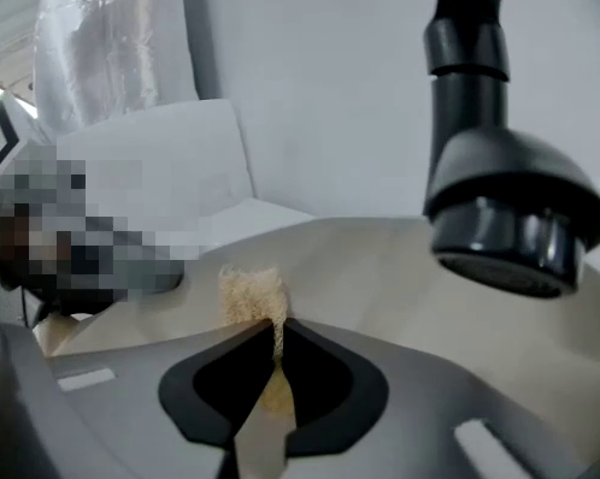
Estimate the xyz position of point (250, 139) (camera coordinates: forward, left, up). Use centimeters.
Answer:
(33.9, 10.1, 21.0)

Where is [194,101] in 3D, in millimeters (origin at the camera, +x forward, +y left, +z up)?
(269, 203, 274)

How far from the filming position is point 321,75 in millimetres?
183

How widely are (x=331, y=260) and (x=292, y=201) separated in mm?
230

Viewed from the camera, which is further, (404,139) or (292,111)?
(292,111)

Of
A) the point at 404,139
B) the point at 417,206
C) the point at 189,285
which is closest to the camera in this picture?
the point at 189,285

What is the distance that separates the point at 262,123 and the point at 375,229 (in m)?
0.305

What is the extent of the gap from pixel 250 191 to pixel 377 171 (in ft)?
0.972

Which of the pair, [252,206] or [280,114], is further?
[252,206]

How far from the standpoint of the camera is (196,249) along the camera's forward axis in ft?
0.755

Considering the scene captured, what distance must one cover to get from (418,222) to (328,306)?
0.259ft

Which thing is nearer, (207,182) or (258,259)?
(258,259)

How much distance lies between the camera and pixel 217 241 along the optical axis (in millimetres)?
243

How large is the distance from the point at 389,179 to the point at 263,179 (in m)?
0.258

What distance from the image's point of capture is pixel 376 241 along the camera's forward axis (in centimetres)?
10.4

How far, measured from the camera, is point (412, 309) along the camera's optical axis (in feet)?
0.317

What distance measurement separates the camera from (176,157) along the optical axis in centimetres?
27.9

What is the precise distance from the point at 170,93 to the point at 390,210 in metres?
0.477

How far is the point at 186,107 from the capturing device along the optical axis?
26.2 cm

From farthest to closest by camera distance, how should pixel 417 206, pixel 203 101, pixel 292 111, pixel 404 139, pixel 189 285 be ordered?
1. pixel 203 101
2. pixel 292 111
3. pixel 417 206
4. pixel 404 139
5. pixel 189 285

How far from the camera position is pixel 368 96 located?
0.538 ft

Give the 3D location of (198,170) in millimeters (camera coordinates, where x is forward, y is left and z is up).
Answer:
(315, 201, 139)

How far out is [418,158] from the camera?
0.160m
